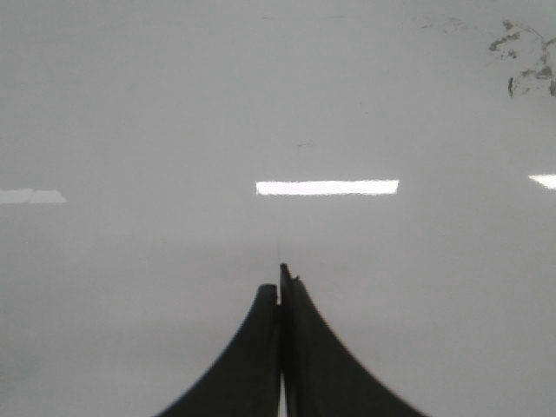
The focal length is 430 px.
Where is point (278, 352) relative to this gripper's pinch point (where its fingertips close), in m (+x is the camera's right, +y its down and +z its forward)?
(-0.002, -0.001, -0.031)

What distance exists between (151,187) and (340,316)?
17.1cm

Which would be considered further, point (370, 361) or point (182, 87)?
point (182, 87)

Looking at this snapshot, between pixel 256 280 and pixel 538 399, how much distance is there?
0.212 meters

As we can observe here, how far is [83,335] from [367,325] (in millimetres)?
210

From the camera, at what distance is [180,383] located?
0.312 metres

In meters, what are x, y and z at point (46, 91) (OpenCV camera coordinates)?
(-0.178, -0.083, 0.337)

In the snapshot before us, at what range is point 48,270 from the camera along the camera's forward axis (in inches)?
12.88

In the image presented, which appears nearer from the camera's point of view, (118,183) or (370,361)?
(370,361)

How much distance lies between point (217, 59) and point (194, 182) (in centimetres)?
9.6

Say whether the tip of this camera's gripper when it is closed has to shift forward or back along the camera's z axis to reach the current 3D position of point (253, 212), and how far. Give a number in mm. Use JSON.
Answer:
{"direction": "forward", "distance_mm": 204}

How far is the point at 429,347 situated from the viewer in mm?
305

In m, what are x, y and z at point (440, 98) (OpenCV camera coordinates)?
(0.123, -0.074, 0.321)

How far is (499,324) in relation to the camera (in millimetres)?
307

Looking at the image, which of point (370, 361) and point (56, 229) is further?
point (56, 229)

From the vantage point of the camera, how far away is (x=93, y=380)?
0.317 m

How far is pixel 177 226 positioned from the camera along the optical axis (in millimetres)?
325

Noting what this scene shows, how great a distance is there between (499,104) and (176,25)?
0.826 ft

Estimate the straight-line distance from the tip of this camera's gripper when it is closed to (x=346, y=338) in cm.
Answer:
20.6

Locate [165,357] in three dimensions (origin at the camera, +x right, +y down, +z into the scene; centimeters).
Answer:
(-8.1, 11.7, 31.6)

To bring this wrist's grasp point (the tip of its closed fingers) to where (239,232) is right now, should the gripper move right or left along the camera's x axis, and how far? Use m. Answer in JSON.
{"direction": "left", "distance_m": 0.030}

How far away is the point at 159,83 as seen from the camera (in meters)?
0.331

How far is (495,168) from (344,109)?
118mm

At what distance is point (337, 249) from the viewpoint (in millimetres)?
316

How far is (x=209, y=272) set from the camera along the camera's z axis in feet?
1.050
